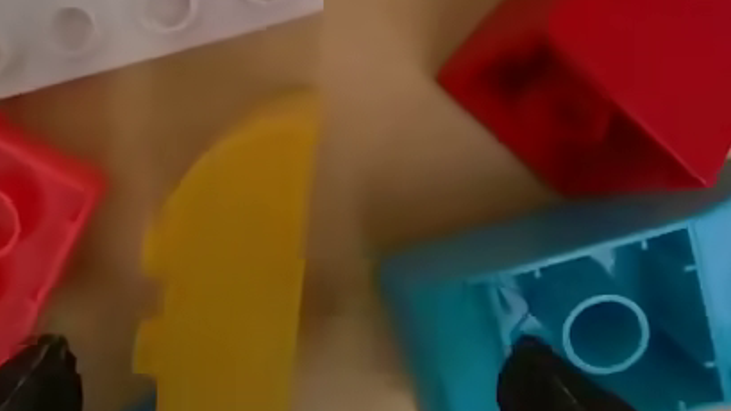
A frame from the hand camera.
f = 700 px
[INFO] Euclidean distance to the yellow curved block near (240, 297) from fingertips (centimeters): 1.3
